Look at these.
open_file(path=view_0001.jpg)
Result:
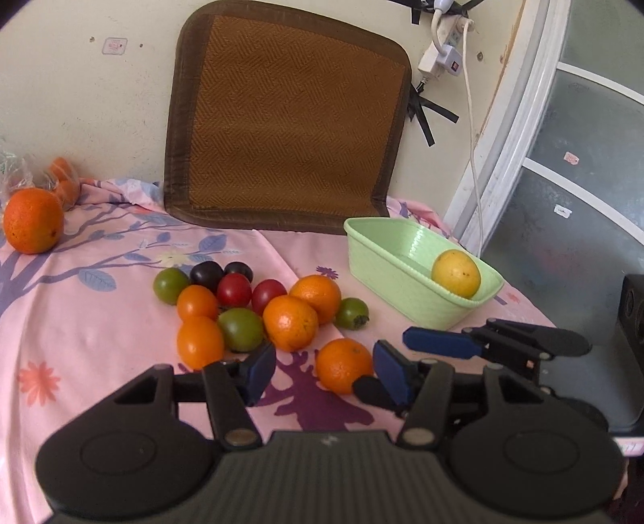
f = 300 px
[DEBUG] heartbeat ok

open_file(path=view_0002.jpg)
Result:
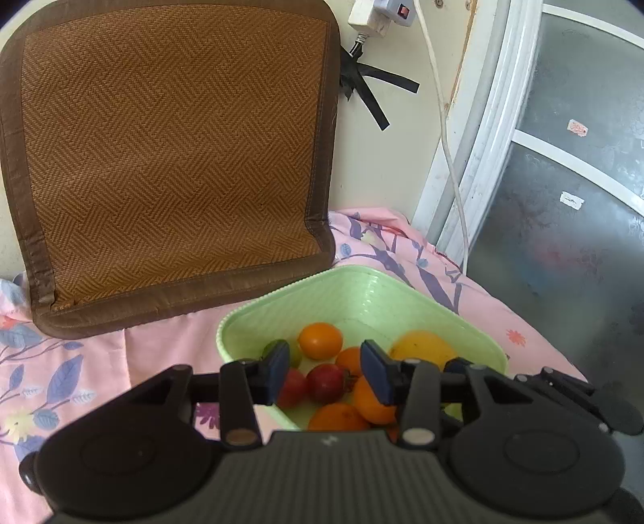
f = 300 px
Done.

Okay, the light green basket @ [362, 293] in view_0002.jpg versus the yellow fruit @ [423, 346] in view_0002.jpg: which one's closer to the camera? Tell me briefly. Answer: The yellow fruit.
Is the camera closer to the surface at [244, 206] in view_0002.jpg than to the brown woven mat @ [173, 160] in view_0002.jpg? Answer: no
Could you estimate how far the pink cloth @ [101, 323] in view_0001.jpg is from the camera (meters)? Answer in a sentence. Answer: I'd say 0.161 metres.
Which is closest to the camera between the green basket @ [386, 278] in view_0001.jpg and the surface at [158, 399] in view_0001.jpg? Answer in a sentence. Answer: The surface at [158, 399] in view_0001.jpg is nearer.
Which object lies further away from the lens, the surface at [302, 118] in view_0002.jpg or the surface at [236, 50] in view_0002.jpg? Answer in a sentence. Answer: That's the surface at [302, 118] in view_0002.jpg.
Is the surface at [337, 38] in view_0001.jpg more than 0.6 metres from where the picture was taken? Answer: no
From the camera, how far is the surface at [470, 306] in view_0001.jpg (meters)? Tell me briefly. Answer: 0.245 metres from the camera.
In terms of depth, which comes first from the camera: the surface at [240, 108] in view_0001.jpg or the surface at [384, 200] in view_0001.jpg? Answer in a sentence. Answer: The surface at [240, 108] in view_0001.jpg is nearer.
